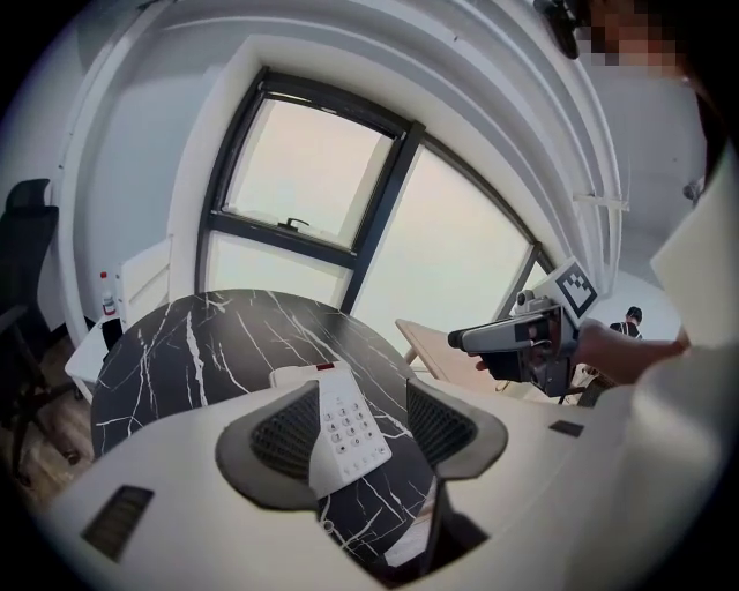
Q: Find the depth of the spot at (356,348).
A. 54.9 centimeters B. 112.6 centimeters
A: A.
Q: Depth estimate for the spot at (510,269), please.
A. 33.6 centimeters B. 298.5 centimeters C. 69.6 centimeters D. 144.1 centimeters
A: D.
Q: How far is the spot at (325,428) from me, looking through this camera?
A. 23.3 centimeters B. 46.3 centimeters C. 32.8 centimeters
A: A.
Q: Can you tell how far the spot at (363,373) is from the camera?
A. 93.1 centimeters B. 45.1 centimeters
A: B.
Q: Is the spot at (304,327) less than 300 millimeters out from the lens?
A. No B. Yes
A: A.
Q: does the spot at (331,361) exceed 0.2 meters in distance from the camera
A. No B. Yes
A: B.
